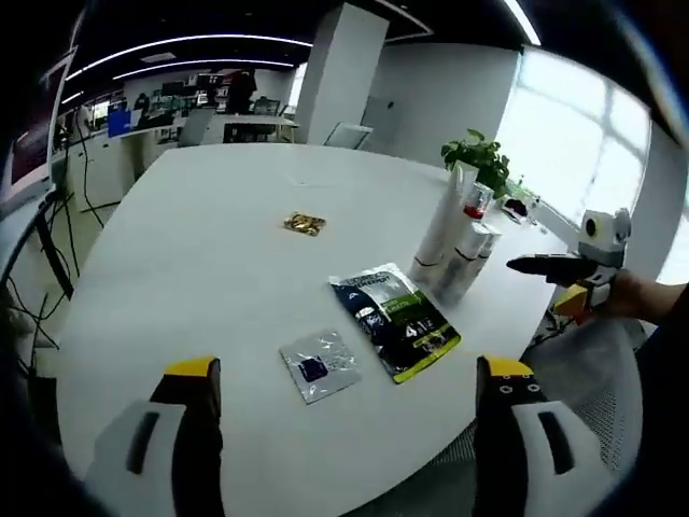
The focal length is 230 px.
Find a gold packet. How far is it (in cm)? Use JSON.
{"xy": [303, 223], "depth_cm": 40.2}
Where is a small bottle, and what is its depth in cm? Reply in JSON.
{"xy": [455, 280], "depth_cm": 28.9}
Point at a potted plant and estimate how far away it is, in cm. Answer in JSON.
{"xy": [479, 153], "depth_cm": 84.6}
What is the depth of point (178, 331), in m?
0.179
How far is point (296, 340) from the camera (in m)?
0.217
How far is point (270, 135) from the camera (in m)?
3.025
